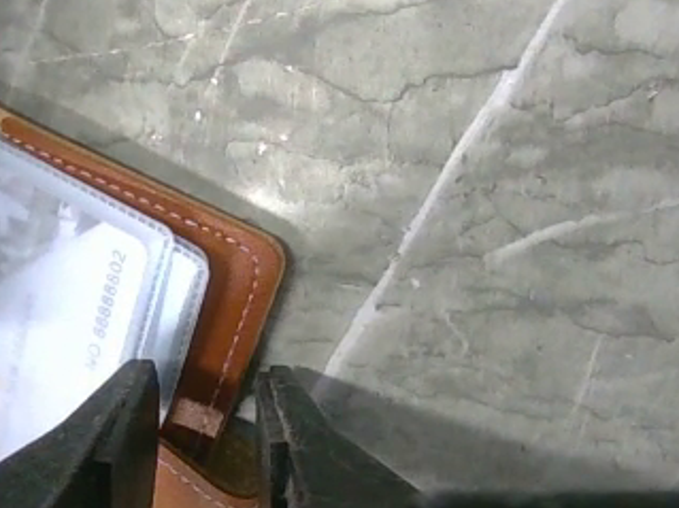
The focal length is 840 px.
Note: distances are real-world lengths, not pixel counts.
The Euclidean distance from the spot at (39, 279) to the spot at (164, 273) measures 2.7 cm.
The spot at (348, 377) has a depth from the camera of 14.6 cm.
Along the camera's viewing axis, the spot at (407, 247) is 13.6 cm out.
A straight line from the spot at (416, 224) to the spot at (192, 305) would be 4.0 cm long.
